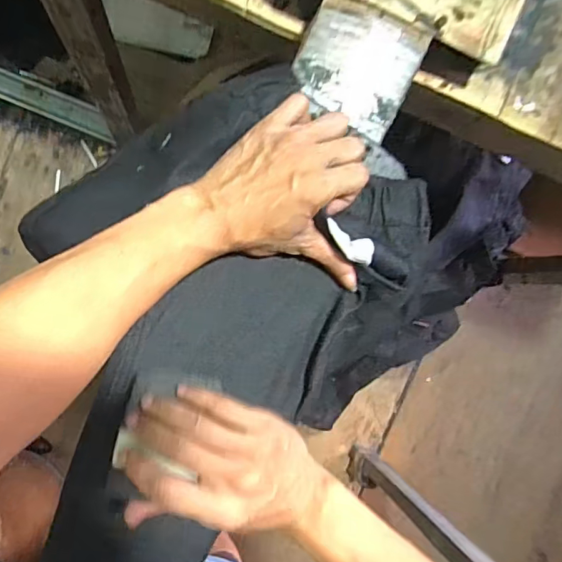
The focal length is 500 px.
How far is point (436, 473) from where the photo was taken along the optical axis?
5.081ft

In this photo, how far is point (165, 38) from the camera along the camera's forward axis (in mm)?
1278

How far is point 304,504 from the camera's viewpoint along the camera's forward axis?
0.369 metres

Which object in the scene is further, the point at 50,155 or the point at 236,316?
the point at 50,155

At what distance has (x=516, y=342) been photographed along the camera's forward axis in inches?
61.35

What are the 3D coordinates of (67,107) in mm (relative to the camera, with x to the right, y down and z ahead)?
(-579, -457, 1282)

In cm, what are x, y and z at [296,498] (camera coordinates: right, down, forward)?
(0.8, 16.2, 36.5)

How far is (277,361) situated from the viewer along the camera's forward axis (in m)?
0.438

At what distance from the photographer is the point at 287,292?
0.434 m

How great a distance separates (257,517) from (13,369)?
0.199 metres

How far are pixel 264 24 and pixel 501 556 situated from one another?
1.746 m

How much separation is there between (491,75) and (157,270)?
388 mm

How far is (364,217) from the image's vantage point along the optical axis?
16.85 inches

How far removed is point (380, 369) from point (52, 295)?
1.266 meters

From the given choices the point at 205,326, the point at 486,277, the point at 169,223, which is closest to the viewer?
the point at 169,223

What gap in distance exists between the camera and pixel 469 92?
0.521 metres

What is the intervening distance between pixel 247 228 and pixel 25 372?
20.1 cm

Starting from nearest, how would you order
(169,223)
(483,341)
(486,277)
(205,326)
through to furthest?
(169,223) < (205,326) < (486,277) < (483,341)

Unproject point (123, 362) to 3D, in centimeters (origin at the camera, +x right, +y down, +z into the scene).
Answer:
(-14.0, 7.3, 41.6)

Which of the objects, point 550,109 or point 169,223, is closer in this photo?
point 169,223

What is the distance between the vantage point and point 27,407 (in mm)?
239

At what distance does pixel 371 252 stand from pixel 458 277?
800 millimetres

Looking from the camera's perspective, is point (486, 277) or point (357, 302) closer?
point (357, 302)
